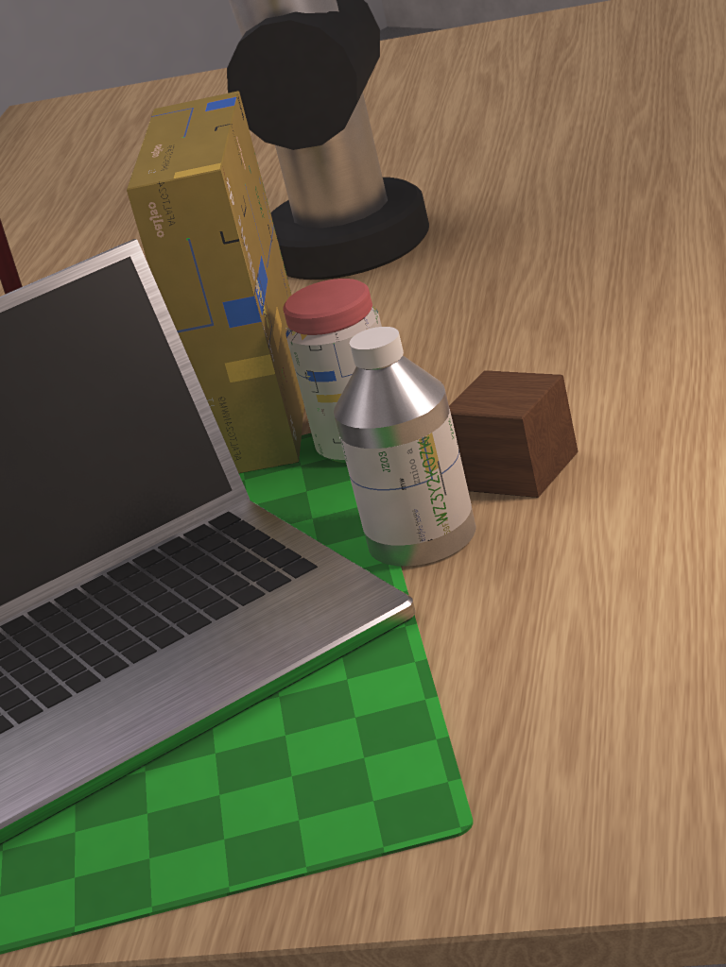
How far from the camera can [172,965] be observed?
100.0 cm

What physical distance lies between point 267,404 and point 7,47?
12.061 feet

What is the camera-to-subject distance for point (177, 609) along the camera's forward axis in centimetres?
126.0

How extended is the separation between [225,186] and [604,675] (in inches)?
16.52

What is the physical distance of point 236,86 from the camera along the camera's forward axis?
164.7cm

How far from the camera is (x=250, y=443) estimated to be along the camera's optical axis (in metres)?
1.42

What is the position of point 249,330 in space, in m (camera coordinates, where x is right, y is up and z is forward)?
(-0.075, 0.101, 1.379)

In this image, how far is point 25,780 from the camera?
1136 millimetres

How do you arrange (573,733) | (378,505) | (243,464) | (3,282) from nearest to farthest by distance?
(573,733)
(378,505)
(243,464)
(3,282)

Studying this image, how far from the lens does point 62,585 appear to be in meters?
1.31

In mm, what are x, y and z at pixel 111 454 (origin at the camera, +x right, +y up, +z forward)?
(-160, 18, 1329)

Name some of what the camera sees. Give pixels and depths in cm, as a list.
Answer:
- cube [513,432]: 129.5 cm
- bottle [402,455]: 123.4 cm

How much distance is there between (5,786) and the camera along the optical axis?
44.70 inches

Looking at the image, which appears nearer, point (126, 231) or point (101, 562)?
point (101, 562)

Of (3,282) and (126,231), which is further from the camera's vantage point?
(126,231)

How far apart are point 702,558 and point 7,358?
446 millimetres

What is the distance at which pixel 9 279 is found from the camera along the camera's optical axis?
1694mm

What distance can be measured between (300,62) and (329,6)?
0.188 feet
